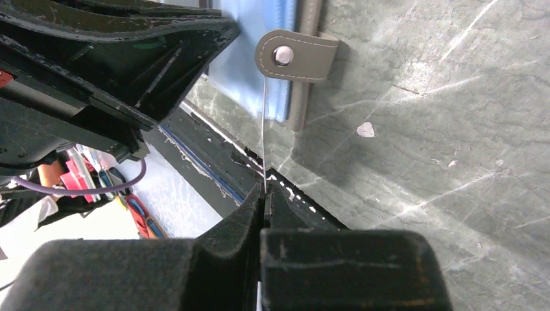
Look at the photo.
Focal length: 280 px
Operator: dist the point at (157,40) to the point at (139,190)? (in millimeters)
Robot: 524 millimeters
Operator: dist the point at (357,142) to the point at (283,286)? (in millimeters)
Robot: 136 millimeters
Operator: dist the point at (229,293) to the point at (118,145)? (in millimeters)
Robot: 129 millimeters
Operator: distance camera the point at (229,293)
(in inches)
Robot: 2 inches
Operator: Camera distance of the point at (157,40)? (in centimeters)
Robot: 15 centimeters
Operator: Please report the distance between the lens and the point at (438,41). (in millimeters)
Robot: 110 millimeters
